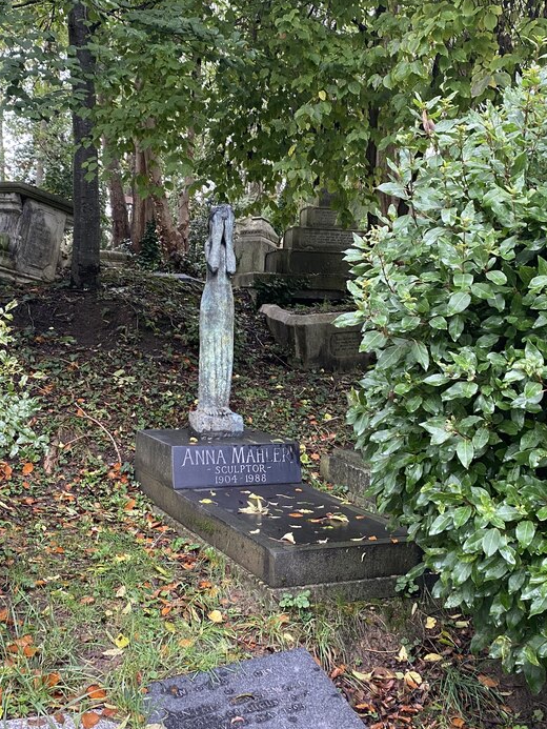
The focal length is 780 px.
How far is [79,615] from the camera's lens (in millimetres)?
3961

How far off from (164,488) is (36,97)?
10.8ft

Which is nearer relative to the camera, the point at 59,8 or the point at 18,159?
the point at 59,8

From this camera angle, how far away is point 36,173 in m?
28.4

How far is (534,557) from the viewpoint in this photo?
2.98m

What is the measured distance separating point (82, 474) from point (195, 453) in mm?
1225

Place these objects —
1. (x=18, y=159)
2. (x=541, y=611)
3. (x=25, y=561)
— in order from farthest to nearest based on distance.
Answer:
1. (x=18, y=159)
2. (x=25, y=561)
3. (x=541, y=611)

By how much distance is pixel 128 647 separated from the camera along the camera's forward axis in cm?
371

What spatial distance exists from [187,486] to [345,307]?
6250mm

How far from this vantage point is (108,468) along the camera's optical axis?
6219 millimetres

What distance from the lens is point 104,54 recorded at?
6.26 m

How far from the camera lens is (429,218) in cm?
335

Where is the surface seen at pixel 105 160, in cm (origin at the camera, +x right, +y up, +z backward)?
(-156, 189, -712)

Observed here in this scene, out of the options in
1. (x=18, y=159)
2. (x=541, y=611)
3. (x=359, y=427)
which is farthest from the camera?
(x=18, y=159)

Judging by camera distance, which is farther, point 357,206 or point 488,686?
point 357,206

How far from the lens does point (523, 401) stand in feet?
9.44

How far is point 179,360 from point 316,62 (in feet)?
11.2

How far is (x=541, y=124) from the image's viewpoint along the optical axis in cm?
319

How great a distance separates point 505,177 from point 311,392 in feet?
19.1

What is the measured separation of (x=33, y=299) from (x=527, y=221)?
674 cm

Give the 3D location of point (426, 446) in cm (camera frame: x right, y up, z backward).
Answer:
(65, -34, -337)

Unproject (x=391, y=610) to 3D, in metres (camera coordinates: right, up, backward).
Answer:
(0.62, -1.28, -4.22)

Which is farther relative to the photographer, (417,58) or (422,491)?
(417,58)
